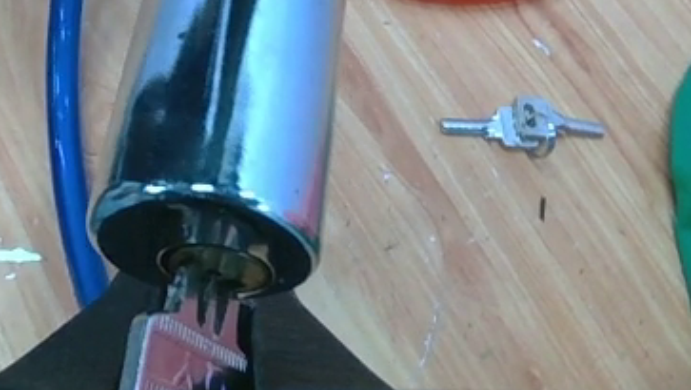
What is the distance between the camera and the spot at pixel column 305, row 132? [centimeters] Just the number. 8.4
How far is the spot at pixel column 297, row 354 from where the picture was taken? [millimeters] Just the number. 89
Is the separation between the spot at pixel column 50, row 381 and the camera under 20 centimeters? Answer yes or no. Yes.
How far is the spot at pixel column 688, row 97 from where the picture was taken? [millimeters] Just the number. 373
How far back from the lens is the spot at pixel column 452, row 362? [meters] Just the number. 0.310
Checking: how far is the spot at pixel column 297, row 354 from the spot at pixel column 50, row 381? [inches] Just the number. 1.0
